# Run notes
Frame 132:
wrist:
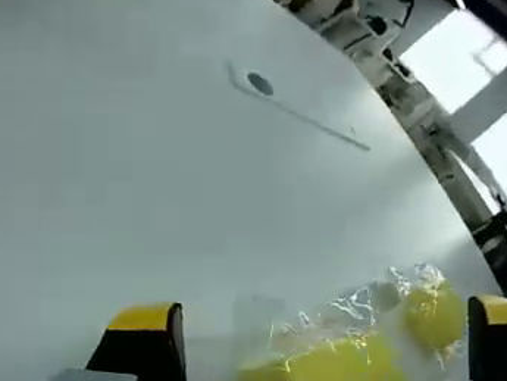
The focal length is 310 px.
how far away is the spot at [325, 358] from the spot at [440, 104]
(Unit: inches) 204.7
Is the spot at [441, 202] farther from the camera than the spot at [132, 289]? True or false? True.
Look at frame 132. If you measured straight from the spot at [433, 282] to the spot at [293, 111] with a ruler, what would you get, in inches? 10.9
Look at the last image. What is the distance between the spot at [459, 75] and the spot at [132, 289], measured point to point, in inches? 222.9
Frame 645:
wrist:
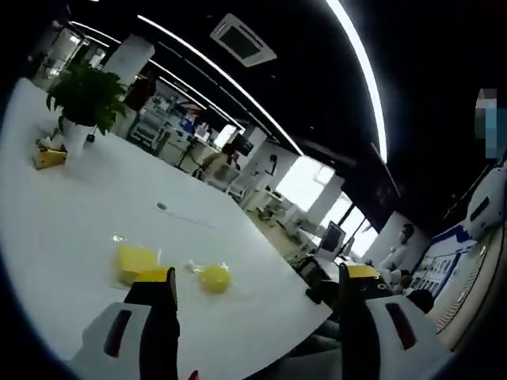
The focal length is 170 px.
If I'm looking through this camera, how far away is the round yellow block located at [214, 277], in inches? 15.3
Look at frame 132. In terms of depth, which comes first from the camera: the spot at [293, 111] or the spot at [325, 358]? spot at [325, 358]
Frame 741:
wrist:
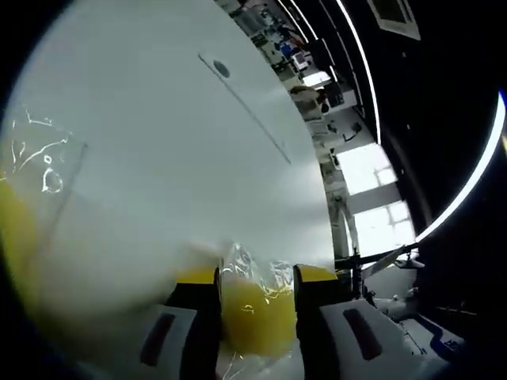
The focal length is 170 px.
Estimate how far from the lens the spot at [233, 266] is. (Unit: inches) 5.6
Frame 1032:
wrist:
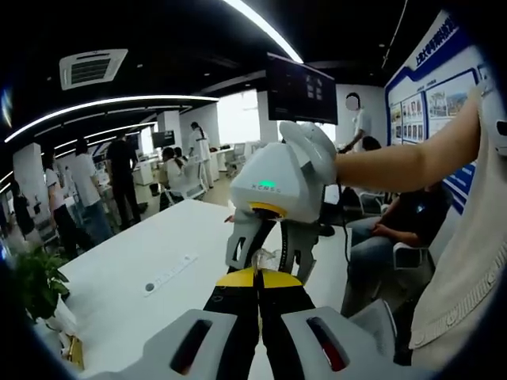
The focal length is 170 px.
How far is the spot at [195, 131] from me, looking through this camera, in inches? 136.8
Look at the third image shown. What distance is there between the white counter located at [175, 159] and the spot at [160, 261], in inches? 3.1
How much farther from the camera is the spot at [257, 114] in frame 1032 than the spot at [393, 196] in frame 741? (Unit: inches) 49.3
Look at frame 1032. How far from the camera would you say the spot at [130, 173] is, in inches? 84.8
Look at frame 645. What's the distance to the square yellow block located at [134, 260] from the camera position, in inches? 9.8
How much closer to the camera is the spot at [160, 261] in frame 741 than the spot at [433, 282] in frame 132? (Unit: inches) 7.7
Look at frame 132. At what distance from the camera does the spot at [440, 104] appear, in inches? 165.0
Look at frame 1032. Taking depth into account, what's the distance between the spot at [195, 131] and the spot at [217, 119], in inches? 100.0
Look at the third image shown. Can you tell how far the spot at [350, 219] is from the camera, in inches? 158.9
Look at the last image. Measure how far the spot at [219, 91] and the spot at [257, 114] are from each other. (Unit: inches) 63.5
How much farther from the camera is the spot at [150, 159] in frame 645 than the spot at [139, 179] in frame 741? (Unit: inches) 31.6
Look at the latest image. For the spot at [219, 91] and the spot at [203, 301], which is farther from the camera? spot at [219, 91]
